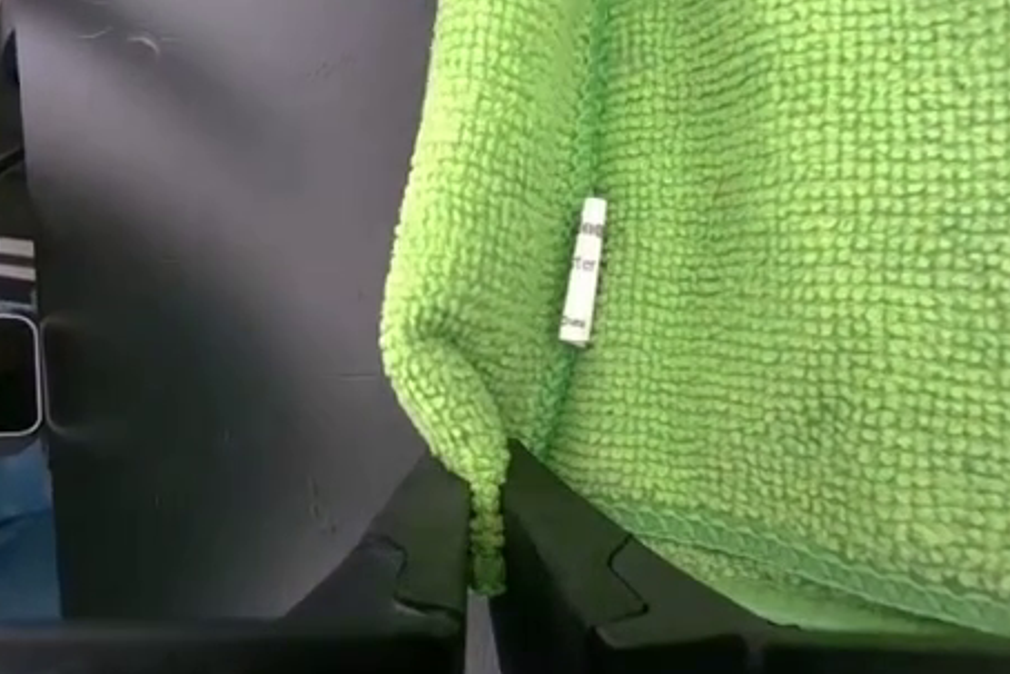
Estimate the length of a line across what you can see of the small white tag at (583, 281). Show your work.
Actual size ≈ 2.3 cm
Opposite edges: (573, 343), (597, 198)
Size in the image = sqrt((597 - 573)^2 + (343 - 198)^2) = 147 px
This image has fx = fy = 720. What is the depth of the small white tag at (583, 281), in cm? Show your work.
Depth = focal length * actual size / size in the image = 720 * 2.3 / 147 = 11.3 cm
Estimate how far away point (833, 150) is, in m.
0.090
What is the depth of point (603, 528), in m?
0.075
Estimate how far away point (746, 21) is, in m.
0.098
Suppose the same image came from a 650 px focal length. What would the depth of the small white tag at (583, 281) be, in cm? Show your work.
Depth = focal length * actual size / size in the image = 650 * 2.3 / 147 = 10.2 cm
